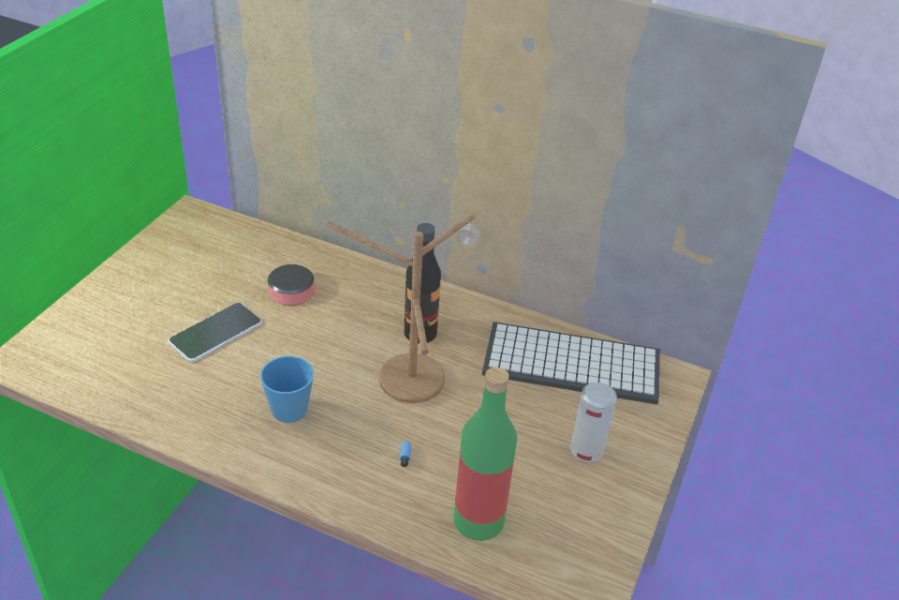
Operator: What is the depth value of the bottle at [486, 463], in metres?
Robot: 1.31 m
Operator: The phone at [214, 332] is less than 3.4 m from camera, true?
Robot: yes
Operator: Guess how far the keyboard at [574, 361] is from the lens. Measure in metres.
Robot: 1.70 m
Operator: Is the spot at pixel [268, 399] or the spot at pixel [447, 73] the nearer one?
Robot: the spot at pixel [268, 399]
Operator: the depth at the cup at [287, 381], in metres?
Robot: 1.60 m
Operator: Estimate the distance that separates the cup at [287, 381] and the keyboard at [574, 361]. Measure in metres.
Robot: 0.49 m
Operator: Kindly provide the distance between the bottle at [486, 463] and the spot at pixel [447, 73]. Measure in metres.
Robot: 0.81 m
